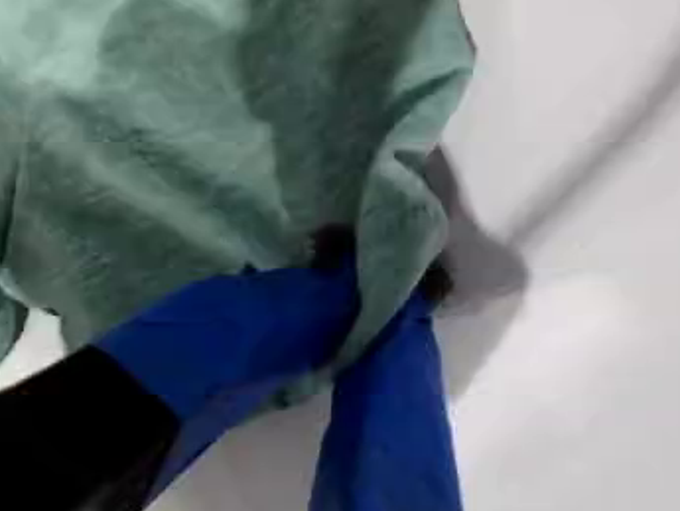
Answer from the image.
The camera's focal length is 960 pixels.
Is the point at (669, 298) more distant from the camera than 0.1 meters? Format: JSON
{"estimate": true}

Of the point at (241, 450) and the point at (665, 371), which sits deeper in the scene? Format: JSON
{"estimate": "point at (241, 450)"}

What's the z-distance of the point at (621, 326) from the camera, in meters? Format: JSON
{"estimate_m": 0.168}

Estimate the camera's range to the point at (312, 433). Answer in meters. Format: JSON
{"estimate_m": 0.194}

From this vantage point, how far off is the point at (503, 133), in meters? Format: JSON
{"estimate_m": 0.158}

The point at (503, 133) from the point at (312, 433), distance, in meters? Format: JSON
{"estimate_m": 0.074}

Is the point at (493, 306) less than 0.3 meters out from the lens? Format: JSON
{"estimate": true}

